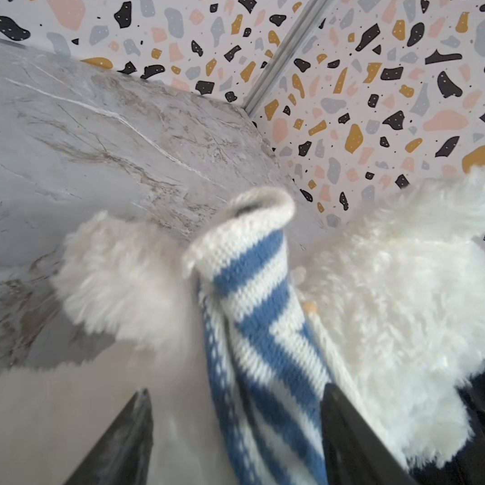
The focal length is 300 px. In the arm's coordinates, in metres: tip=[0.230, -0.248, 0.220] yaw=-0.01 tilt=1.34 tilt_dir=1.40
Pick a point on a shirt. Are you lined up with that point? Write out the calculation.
Shirt: pixel (253, 304)
Spot straight below the gripper: below the picture
Offset right in the picture ≈ -0.005 m
Offset up in the picture ≈ 0.023 m
Picture right, in the arm's axes = (cos(yaw), sin(yaw)) = (cos(-0.01), sin(-0.01)) = (1.000, -0.010)
Picture up, in the arm's axes = (-sin(yaw), cos(yaw)) = (0.010, 1.000)
Move = offset right * picture right + offset up * picture up = -0.005 * (1.000, -0.010) + 0.023 * (0.010, 1.000) = (-0.005, 0.023) m
Goal = tip + move = (0.230, -0.248) + (-0.005, 0.023) = (0.225, -0.225) m
Length of the move = sqrt((-0.005)^2 + 0.023^2) = 0.024 m
Lined up (within 0.02 m)? 0.024 >= 0.02, so no
